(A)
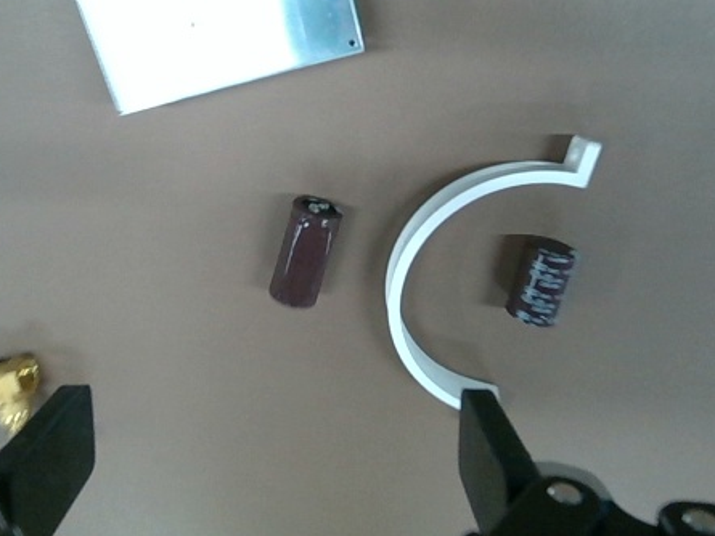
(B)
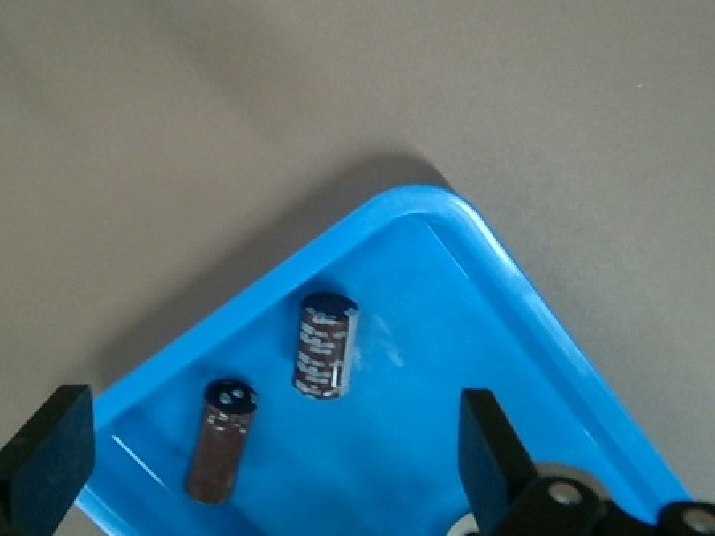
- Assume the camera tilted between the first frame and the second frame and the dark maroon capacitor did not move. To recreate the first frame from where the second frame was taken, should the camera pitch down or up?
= down
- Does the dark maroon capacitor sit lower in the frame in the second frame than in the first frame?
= yes
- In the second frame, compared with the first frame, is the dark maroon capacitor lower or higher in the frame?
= lower
